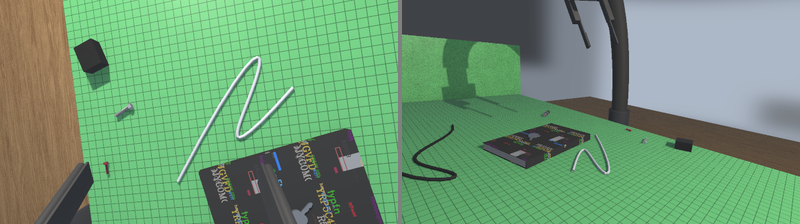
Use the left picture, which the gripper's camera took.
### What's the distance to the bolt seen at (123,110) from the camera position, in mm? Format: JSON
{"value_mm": 367}

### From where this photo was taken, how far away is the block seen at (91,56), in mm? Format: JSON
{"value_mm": 359}

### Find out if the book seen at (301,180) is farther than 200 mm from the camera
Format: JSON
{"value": true}

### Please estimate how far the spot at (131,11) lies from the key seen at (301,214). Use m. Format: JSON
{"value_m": 0.400}

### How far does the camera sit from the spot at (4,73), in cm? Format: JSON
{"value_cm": 148.6}

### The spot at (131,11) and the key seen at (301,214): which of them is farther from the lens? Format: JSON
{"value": "spot at (131,11)"}

